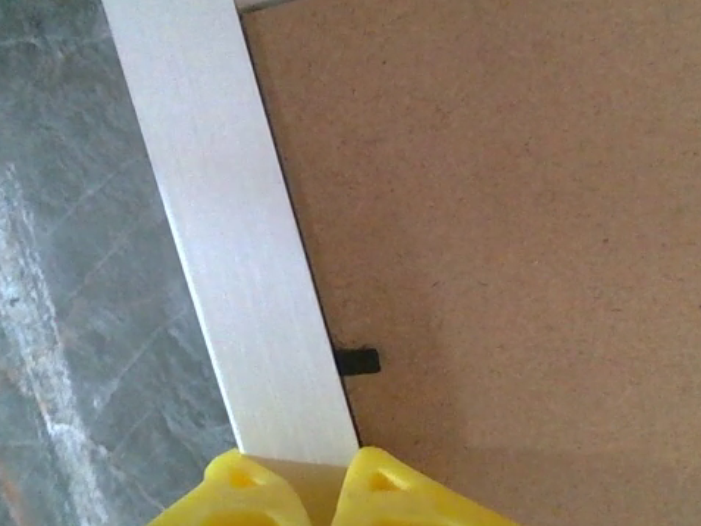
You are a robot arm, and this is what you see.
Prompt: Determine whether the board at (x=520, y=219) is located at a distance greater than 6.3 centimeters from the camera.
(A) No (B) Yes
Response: B

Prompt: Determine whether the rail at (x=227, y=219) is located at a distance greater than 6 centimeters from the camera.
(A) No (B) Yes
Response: B

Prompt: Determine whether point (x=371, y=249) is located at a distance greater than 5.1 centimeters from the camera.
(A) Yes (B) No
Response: A

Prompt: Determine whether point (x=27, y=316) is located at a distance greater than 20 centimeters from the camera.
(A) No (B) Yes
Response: A

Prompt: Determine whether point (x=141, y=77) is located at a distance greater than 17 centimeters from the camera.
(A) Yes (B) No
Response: B

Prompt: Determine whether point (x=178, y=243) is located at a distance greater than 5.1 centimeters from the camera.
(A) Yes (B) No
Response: A

